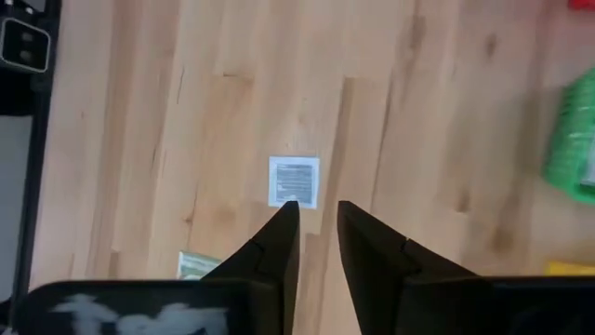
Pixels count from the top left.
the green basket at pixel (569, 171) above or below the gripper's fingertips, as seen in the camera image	above
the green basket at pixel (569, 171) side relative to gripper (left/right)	right
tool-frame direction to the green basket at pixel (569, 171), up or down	down
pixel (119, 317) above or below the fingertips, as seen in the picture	below
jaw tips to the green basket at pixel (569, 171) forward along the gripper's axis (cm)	11.4
